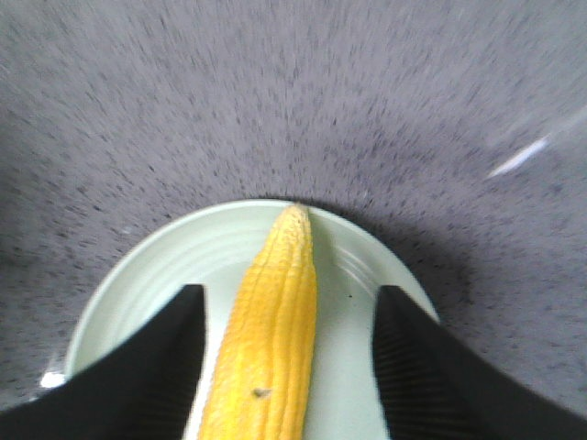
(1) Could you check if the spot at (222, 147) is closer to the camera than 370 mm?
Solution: Yes.
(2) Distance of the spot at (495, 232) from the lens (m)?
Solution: Roughly 0.283 m.
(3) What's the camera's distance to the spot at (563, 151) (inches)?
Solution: Roughly 11.6 in.
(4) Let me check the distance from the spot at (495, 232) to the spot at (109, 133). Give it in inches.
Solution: Roughly 9.7 in.
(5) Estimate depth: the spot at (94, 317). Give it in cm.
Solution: Roughly 23.5 cm.
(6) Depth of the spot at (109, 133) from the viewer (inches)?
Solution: Roughly 11.0 in.
